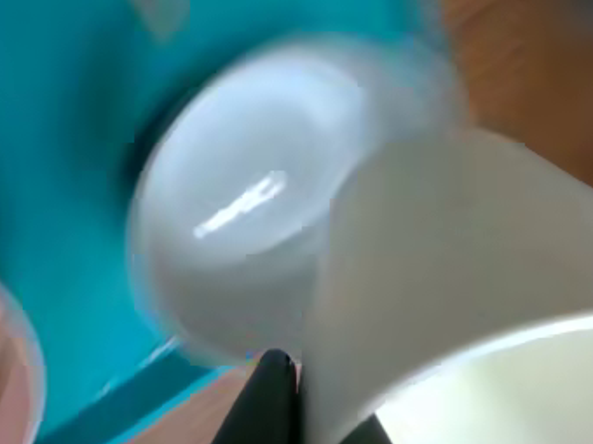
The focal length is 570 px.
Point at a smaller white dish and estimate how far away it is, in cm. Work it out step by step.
Position in the image: (269, 140)
Endpoints: (171, 332), (369, 43)
Apparent size = √((369 − 171)² + (332 − 43)²) = 350 px
Real size ≈ 13.7 cm
Distance = focal length × real size / apparent size = 570 × 13.7 / 350 = 22.3 cm
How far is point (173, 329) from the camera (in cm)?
18.8
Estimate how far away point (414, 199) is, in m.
0.11
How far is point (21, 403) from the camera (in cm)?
17.9
